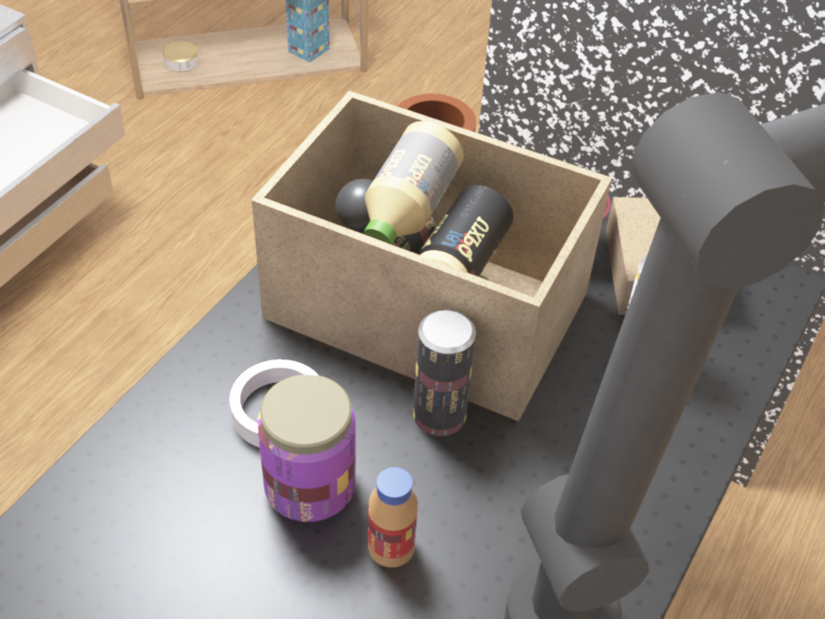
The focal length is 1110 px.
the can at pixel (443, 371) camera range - 1028 millimetres
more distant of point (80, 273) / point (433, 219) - point (80, 273)
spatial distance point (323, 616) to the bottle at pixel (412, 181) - 416 millimetres
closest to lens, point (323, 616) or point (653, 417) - point (653, 417)
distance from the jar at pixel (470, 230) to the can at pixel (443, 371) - 157 millimetres
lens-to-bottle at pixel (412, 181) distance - 1087 millimetres
